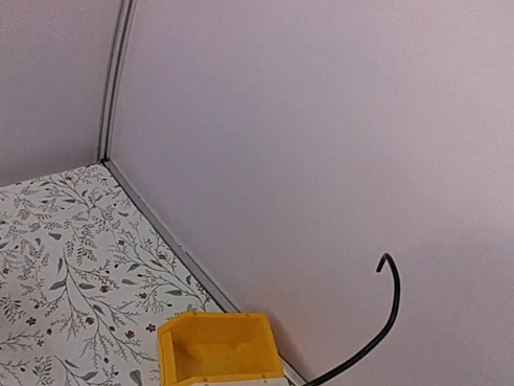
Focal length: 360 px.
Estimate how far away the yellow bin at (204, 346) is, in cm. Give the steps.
Real size ≈ 18.0 cm
Opposite edges: (160, 356), (273, 338)
Size in pixels = sqrt((273 - 160)^2 + (356 - 338)^2) = 114 px
Distance = focal length * real size / size in pixels = 360 * 18.0 / 114 = 56.8 cm
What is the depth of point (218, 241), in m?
0.667
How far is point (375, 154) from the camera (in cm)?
41.8
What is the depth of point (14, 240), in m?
0.580
